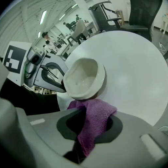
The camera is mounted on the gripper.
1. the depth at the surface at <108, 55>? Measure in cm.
15.0 centimeters.
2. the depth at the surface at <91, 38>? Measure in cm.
24.8 centimeters.
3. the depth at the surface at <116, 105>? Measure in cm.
10.3 centimeters.
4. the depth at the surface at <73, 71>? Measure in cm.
12.8 centimeters.
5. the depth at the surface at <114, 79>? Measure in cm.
12.2 centimeters.
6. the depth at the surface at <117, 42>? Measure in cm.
13.9 centimeters.
